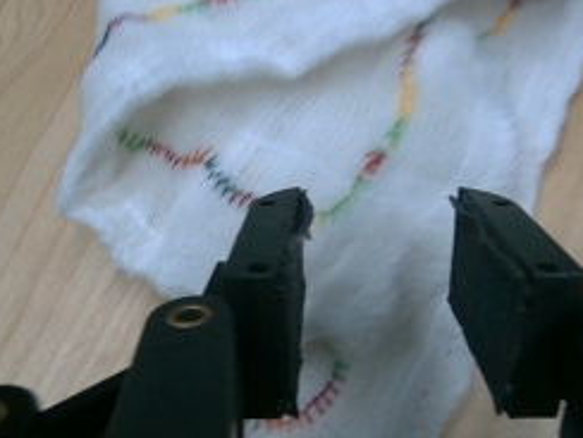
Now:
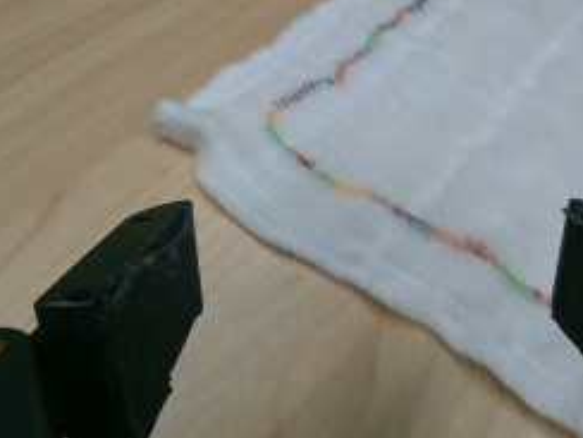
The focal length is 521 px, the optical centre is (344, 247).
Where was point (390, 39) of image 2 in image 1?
out of view
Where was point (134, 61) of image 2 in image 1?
out of view
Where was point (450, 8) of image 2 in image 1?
out of view
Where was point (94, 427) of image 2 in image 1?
on the gripper
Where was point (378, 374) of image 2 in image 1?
out of view
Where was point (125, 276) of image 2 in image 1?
on the gripper
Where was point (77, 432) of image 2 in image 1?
on the gripper
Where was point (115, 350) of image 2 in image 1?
on the gripper
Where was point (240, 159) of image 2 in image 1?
out of view
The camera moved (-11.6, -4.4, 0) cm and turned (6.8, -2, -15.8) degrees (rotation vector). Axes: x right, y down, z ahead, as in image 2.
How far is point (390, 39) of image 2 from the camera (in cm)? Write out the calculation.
In image 1: out of view, so can't triangulate
Depth ≈ 21.3 cm
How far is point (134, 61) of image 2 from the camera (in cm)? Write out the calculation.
In image 1: out of view, so can't triangulate
Depth ≈ 20.0 cm
